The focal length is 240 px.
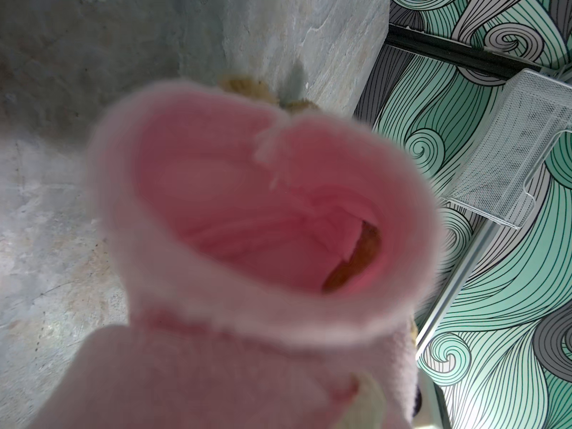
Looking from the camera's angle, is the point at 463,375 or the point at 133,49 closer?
the point at 133,49

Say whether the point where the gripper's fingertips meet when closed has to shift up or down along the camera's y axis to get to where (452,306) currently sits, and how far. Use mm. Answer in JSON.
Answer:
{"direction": "down", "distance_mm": 178}

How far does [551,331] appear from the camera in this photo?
1.779ft

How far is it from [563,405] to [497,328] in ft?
0.703

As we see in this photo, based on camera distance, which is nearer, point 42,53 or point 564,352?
point 42,53

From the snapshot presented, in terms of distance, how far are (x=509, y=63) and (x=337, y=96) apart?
0.430 m

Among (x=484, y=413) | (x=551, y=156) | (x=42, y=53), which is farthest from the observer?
(x=484, y=413)

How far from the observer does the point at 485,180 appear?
521 mm

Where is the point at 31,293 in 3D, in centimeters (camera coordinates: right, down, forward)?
(-14.1, 4.1, 13.9)

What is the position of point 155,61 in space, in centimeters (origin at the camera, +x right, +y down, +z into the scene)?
(-7.5, -8.3, 14.6)

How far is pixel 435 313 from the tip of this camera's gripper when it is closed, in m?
0.683

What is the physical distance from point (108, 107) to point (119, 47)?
0.093 feet

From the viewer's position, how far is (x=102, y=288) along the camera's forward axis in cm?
17.8

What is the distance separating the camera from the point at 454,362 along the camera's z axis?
62.5 cm

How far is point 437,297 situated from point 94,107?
2.462 feet

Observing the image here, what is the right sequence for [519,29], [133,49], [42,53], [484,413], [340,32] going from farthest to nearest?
[484,413]
[519,29]
[340,32]
[133,49]
[42,53]

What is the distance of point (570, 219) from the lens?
0.518 metres

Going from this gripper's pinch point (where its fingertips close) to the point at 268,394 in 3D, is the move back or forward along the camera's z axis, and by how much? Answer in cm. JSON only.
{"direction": "back", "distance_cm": 3.1}

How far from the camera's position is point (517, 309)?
56.6 cm

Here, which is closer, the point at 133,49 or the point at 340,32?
the point at 133,49

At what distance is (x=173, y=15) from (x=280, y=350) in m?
0.173

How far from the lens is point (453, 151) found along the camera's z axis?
600mm

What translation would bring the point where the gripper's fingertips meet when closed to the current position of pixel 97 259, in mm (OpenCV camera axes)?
(-128, -25, 72)

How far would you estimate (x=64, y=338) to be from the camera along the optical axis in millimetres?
168

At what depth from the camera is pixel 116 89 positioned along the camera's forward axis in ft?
0.441

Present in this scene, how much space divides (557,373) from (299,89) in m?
0.852

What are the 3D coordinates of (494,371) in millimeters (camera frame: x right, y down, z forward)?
(547, 384, 592)
